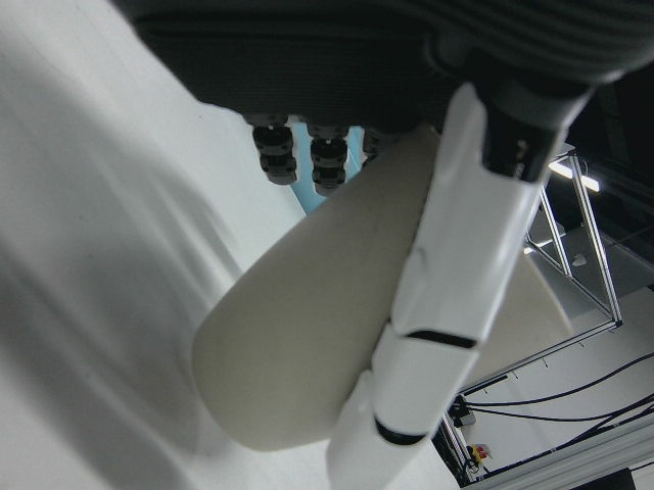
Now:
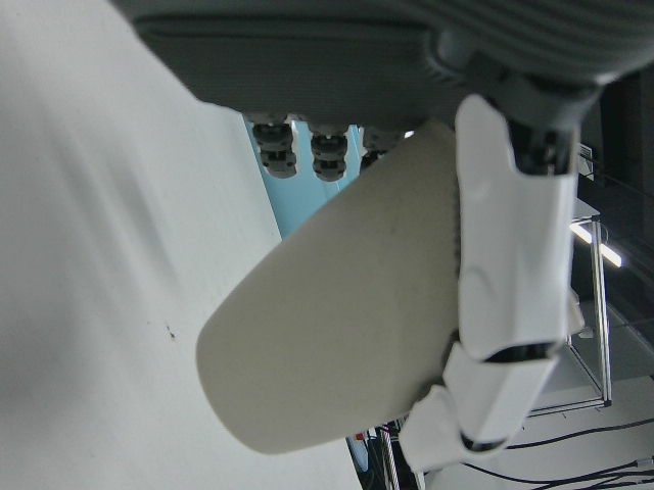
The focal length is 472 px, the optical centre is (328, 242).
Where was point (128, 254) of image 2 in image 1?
hidden
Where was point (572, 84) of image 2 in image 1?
on the gripper
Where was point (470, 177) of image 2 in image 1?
moved
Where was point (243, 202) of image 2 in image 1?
hidden
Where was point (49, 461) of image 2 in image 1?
out of view
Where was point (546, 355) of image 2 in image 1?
on the gripper
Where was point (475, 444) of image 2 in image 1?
on the gripper
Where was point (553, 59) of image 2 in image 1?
on the gripper
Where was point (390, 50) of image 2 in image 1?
on the gripper
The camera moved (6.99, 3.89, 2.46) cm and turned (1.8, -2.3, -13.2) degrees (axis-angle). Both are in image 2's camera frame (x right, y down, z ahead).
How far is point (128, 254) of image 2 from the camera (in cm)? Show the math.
Same point in image 1: hidden, so can't triangulate
Depth by eye ≈ 26.5 cm
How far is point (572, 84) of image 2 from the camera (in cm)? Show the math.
Same point in image 1: it moves with the camera, so can't triangulate
Depth by eye ≈ 6.5 cm
